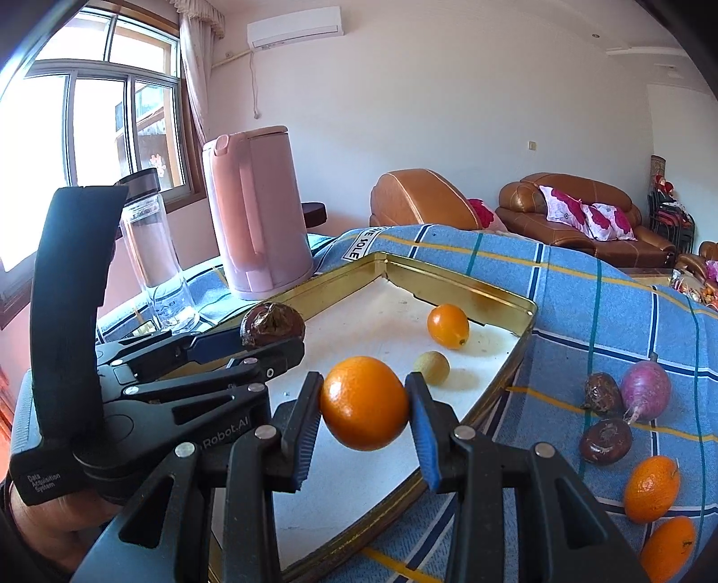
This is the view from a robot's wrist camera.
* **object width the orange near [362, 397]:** 0.03 m
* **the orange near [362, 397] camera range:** 0.10 m
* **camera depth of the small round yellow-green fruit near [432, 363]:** 0.20 m
